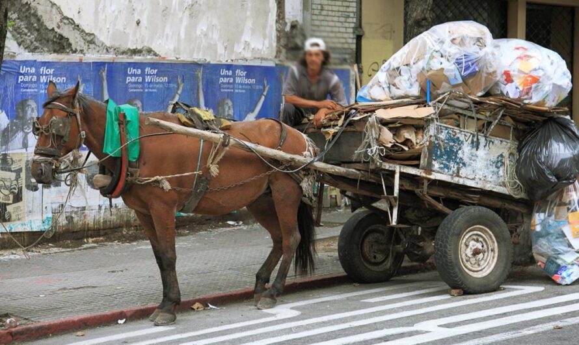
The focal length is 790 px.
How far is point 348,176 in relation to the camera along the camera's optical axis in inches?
298

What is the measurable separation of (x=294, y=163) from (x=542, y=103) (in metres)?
2.59

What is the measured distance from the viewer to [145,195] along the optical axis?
22.4ft

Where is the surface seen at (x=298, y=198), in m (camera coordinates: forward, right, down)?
(7.69, 0.09, 0.26)

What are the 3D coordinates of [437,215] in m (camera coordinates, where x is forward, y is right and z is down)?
(8.10, 1.52, 0.44)

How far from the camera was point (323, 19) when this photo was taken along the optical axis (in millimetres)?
12750

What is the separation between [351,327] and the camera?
6531 millimetres

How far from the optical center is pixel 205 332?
6.61 m

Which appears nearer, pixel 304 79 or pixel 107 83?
pixel 304 79

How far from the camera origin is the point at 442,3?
1447cm

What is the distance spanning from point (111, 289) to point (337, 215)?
5395mm

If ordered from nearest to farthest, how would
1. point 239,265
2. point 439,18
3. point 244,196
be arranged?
point 244,196 < point 239,265 < point 439,18

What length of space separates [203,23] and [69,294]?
5.36 meters

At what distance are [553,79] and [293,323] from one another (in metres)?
3.59

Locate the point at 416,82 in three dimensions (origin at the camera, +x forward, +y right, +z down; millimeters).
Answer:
(7898, 1270, -900)

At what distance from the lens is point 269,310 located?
7.41m

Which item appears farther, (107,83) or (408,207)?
(107,83)

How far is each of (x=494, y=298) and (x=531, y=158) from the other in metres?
1.45

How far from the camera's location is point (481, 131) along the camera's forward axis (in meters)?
7.68

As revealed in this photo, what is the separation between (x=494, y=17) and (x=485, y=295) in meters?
9.17

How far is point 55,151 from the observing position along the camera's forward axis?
6500mm

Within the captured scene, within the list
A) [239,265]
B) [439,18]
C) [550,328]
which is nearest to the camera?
[550,328]
